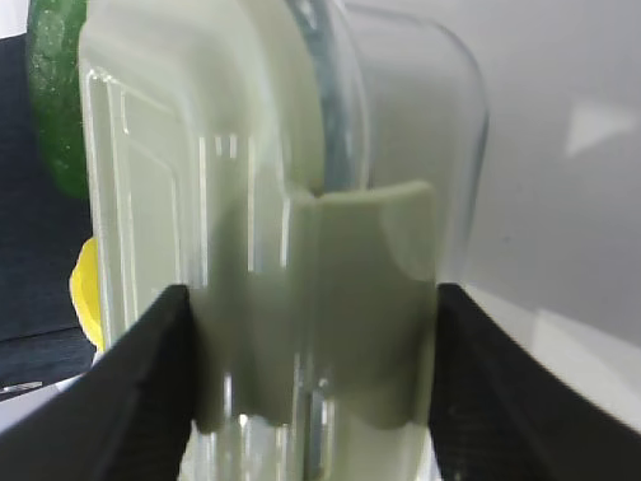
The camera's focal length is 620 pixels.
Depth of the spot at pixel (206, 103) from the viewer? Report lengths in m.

0.09 meters

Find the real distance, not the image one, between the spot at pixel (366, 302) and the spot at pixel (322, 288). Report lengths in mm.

8 millimeters

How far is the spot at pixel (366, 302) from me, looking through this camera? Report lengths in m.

0.09 meters

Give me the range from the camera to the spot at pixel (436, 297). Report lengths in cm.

11 centimeters

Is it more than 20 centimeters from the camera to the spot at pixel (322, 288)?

No

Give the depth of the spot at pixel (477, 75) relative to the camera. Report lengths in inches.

5 inches

